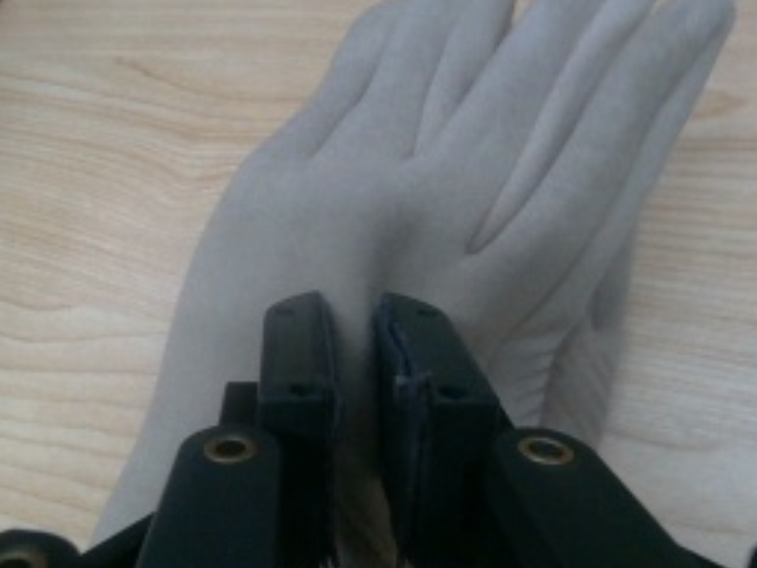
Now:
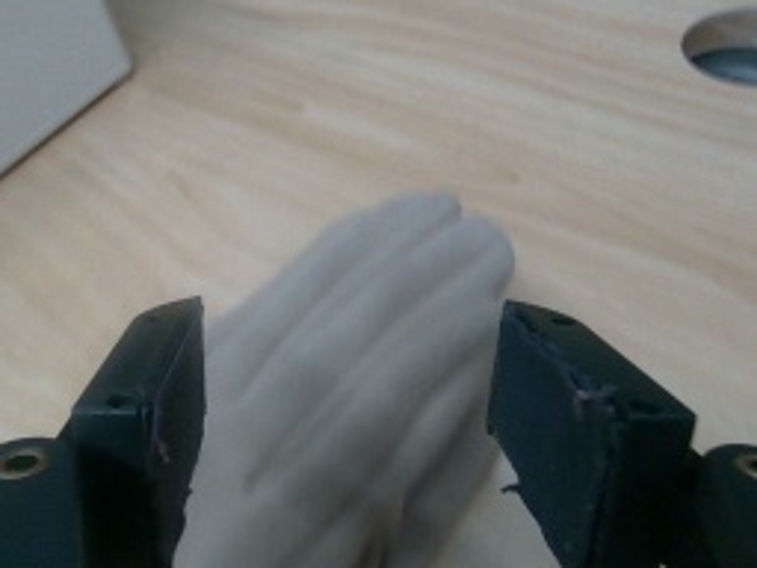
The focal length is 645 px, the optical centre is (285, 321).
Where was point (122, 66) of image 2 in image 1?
out of view
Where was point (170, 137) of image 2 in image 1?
[94, 27]
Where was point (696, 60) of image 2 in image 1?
out of view
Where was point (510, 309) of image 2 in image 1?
on the gripper
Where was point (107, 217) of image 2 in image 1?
[63, 124]
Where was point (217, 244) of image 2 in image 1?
[212, 105]
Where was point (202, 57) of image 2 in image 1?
out of view
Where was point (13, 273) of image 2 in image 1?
out of view
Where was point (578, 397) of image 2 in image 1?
on the gripper
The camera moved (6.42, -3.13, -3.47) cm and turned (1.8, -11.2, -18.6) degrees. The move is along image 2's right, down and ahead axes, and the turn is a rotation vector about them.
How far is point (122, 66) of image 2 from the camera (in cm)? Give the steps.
Match in image 1: out of view, so can't triangulate
Depth ≈ 31.2 cm
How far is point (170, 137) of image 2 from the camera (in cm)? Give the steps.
Match in image 1: (94, 27)
Lens distortion: small
Corrected for the turn = (94, 27) rotated by (-1.8, 11.2, 18.6) degrees = (320, 34)
Disparity in x = 320 - 170 = 150 px
Pixels from centre = 320 - 285 = 35 px
Depth = (focal length * move right - pixels from centre * move ahead) / disparity = (645 * 6.42 - 35 * (-3.47)) / 150 = (4140.9 - (-121.45)) / 150 = 4262.35 / 150 = 28.4 cm
